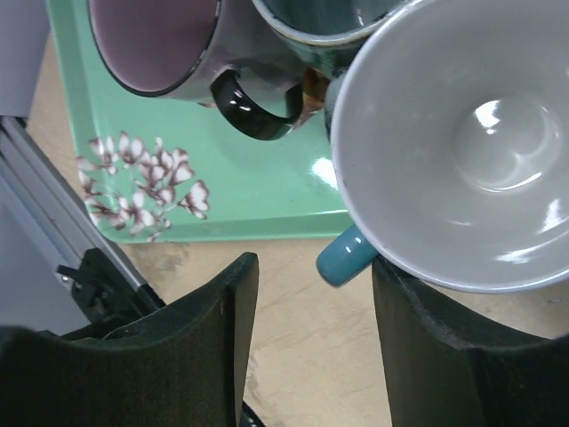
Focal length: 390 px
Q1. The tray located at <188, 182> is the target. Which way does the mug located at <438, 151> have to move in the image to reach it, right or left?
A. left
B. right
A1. A.

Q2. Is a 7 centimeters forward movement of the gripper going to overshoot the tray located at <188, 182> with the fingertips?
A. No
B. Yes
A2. A.

